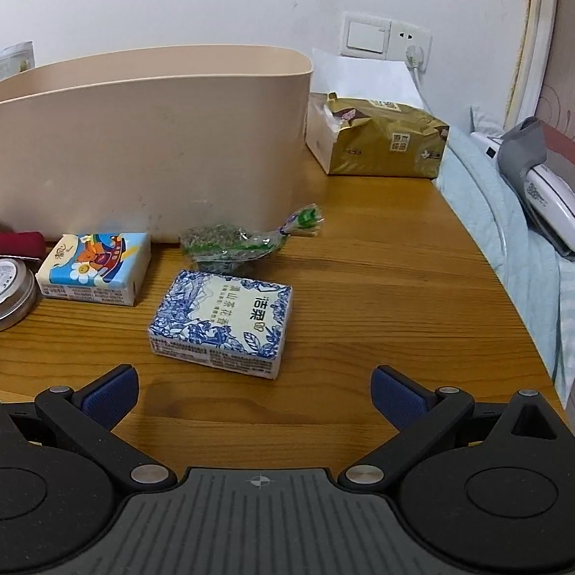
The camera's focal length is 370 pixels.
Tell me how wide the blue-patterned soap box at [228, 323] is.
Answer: 63mm
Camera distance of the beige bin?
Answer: 181mm
